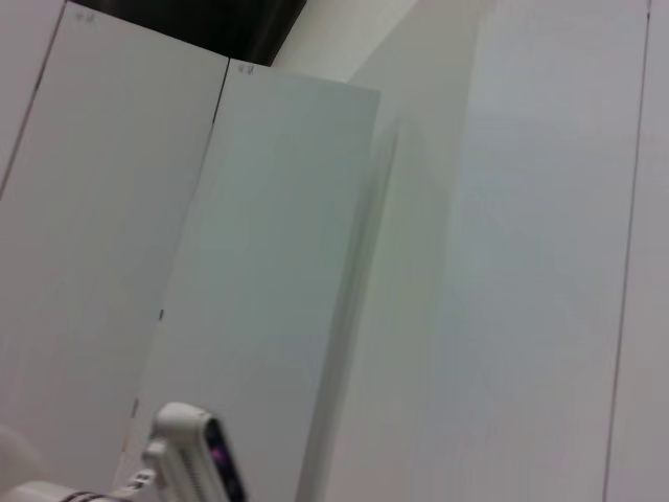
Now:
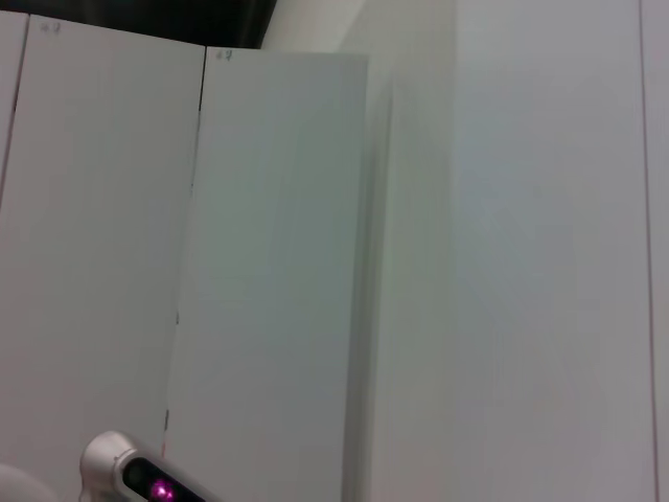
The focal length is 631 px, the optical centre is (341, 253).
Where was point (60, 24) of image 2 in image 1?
[94, 14]
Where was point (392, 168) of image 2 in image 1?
[390, 199]
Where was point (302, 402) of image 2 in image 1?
[270, 409]
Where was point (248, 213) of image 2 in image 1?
[245, 221]
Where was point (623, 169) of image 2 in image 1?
[605, 225]
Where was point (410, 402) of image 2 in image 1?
[378, 418]
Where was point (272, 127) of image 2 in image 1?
[280, 144]
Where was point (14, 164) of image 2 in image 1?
[26, 141]
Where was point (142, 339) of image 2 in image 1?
[124, 327]
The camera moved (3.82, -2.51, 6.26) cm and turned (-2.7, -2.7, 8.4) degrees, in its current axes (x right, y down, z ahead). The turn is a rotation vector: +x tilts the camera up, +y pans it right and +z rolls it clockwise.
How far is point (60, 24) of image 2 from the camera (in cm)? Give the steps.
Same point in image 1: (94, 14)
Lens distortion: small
Corrected for the turn = (94, 14) rotated by (2.7, 2.7, -8.4) degrees = (89, 21)
Parallax in x = 89 − 60 = 29 px
Pixels from centre = 89 − 341 = -252 px
Depth = (focal length × move right − pixels from centre × move ahead) / parallax = (631 × 3.82 − (-252) × 6.26) / 29 = (2410.42 − (-1577.52)) / 29 = 3987.94 / 29 = 137.5 cm
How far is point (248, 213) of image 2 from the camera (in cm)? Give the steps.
Same point in image 1: (245, 221)
Lens distortion: small
Corrected for the turn = (245, 221) rotated by (2.7, 2.7, -8.4) degrees = (269, 204)
Parallax in x = 269 − 248 = 21 px
Pixels from centre = 269 − 341 = -72 px
Depth = (focal length × move right − pixels from centre × move ahead) / parallax = (631 × 3.82 − (-72) × 6.26) / 21 = (2410.42 − (-450.72)) / 21 = 2861.14 / 21 = 136.2 cm
